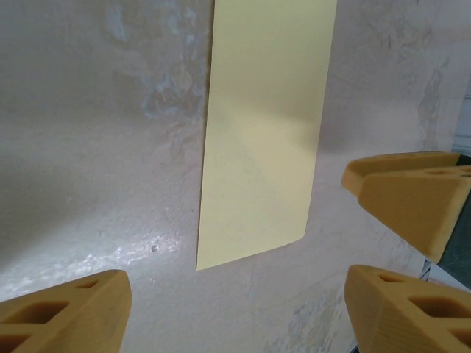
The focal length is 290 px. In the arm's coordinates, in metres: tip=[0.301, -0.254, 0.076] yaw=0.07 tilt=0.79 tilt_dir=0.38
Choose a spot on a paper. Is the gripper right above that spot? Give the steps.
Paper: pixel (265, 125)
Where the gripper would land: (148, 225)
Offset right in the image ≈ 0.077 m
Offset up in the image ≈ 0.044 m
Image right, in the arm's axes = (cos(yaw), sin(yaw)) = (cos(0.07), sin(0.07)) = (0.998, 0.070)
Image up, in the arm's axes = (-sin(yaw), cos(yaw)) = (-0.070, 0.998)
Move = offset right × image right + offset up × image up = 0.077 × (0.998, 0.070) + 0.044 × (-0.070, 0.998) = (0.074, 0.049) m
Target = tip + move = (0.301, -0.254) + (0.074, 0.049) = (0.375, -0.205) m
Length of the move = √(0.074² + 0.049²) = 0.089 m
Lined up (within 0.02 m)? 0.089 ≥ 0.02, so no
